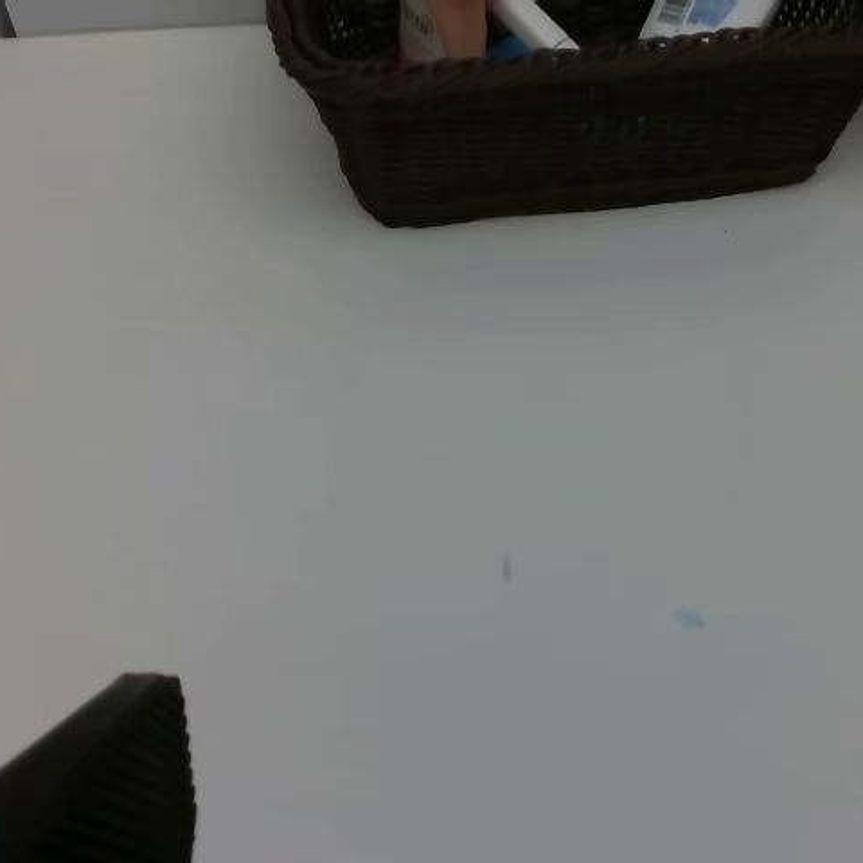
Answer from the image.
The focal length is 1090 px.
tool tip to the dark basket @ x=624, y=121, distance please
Measure in centimeters. Digits only.
37.9
